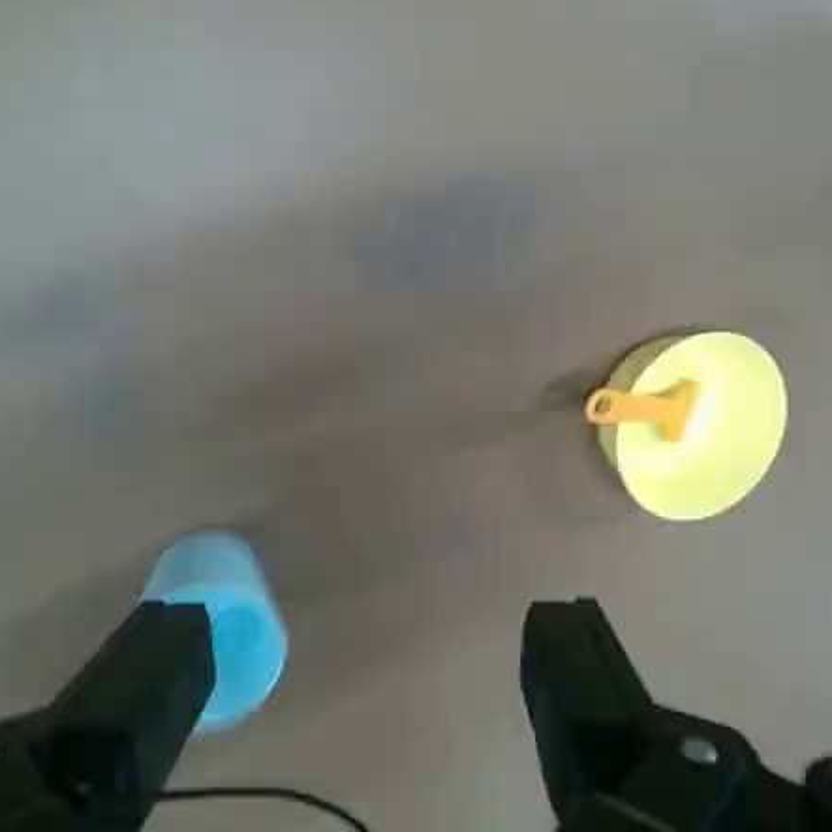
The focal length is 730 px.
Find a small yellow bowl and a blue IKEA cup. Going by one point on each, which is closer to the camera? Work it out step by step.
Small yellow bowl: pixel (688, 479), depth ≈ 47.1 cm
Blue IKEA cup: pixel (209, 568), depth ≈ 36.4 cm
Comparison: 36.4 < 47.1
Answer: blue IKEA cup
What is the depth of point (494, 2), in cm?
38.2
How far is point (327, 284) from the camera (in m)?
0.40
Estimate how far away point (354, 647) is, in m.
0.46
